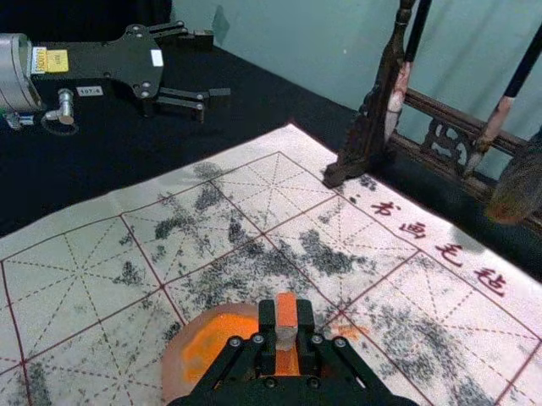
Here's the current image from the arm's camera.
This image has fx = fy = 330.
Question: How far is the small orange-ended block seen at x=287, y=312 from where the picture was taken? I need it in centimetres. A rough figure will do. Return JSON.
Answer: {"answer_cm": 15}

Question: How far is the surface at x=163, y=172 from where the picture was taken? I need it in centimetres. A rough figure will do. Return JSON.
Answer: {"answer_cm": 37}

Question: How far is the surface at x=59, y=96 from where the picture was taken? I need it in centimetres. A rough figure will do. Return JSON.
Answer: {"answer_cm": 25}

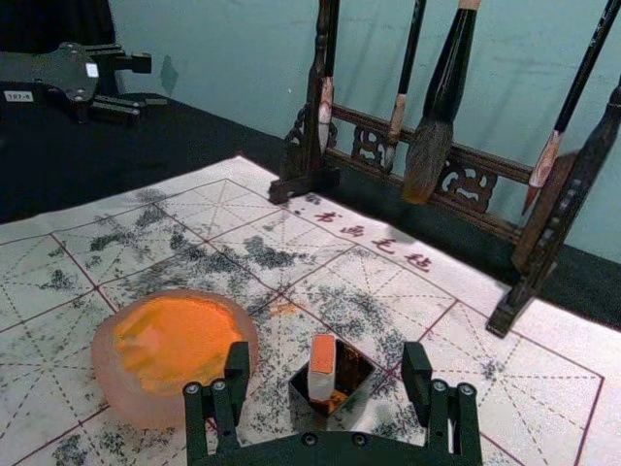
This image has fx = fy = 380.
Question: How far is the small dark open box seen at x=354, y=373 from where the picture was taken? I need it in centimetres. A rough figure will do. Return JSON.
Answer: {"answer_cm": 20}

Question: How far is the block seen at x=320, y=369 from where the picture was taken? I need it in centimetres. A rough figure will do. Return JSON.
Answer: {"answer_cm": 16}

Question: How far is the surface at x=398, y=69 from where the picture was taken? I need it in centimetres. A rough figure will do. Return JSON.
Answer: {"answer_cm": 44}

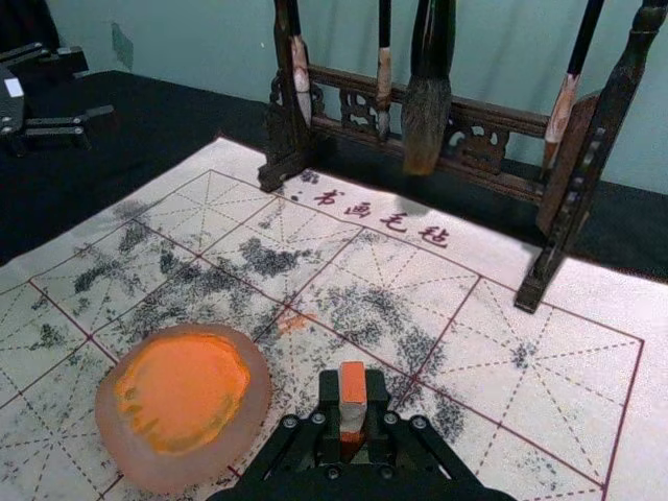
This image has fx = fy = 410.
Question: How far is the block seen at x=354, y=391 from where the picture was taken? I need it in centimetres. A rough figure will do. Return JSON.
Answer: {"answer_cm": 14}

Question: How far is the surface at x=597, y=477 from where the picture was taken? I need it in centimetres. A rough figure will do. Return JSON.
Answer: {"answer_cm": 19}

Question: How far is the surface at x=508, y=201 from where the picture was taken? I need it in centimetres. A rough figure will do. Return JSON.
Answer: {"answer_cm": 35}

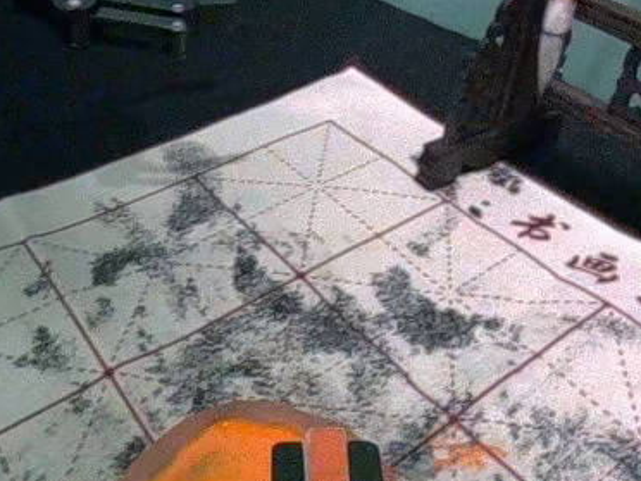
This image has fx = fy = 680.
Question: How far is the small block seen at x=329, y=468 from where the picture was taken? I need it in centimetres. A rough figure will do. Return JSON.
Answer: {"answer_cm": 15}

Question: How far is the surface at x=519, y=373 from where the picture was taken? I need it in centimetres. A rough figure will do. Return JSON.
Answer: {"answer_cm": 28}

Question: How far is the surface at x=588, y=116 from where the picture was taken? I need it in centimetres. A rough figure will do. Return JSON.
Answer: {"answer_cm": 33}

